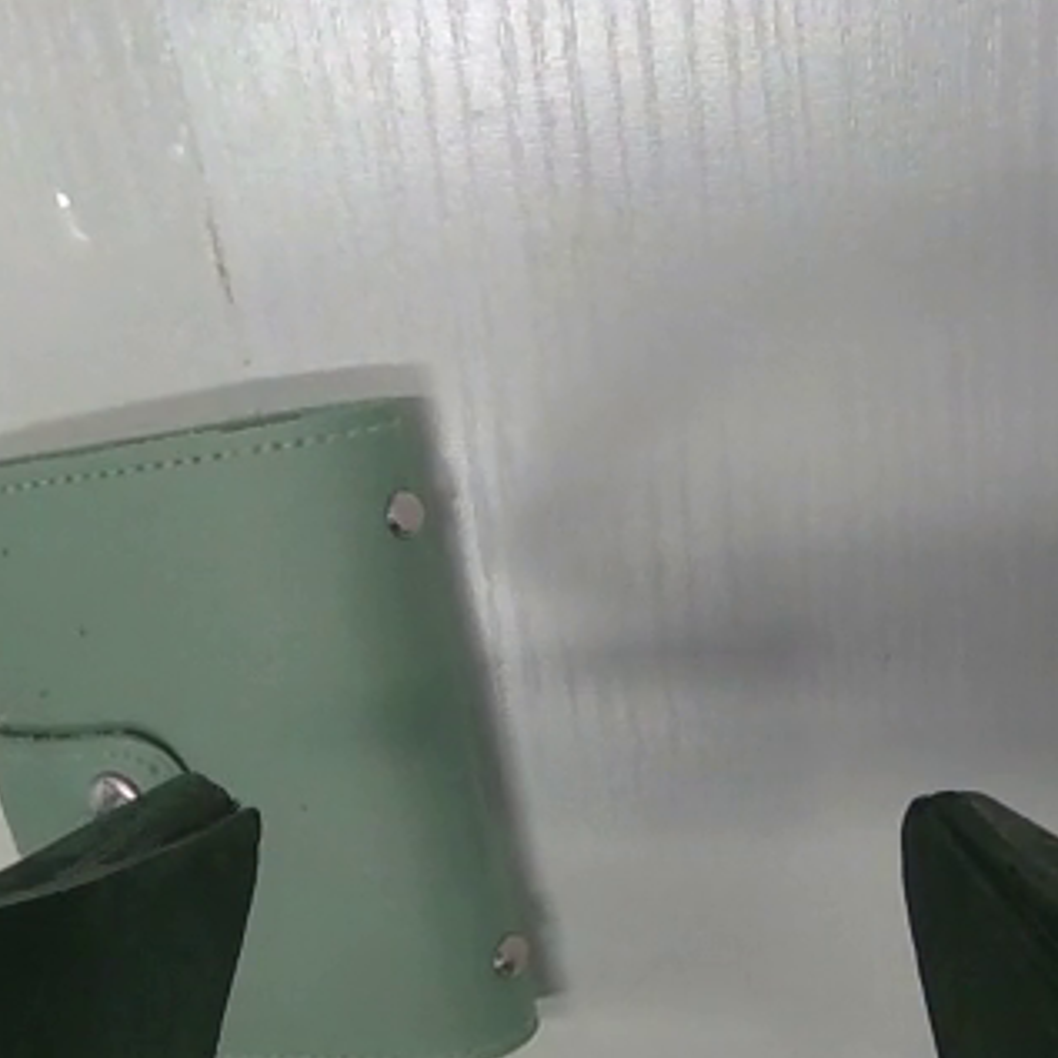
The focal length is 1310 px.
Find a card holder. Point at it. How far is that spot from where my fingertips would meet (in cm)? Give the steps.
Where the fingertips would meet: pixel (589, 822), depth ~ 14.9 cm
Card holder: pixel (221, 599), depth ~ 18.3 cm
Ahead = object depth - fingertip depth = 18.3 - 14.9 = 3.4 cm
Right of the fingertips ~ -5.2 cm
Down from the fingertips ~ -2.7 cm
Straight-line distance = sqrt(ahead**2 + right**2 + down**2) = sqrt(3.4**2 + (-5.2)**2 + (-2.7)**2) = 6.8 cm
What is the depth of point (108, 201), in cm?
18.2
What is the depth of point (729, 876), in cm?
20.0
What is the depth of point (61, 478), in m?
0.183
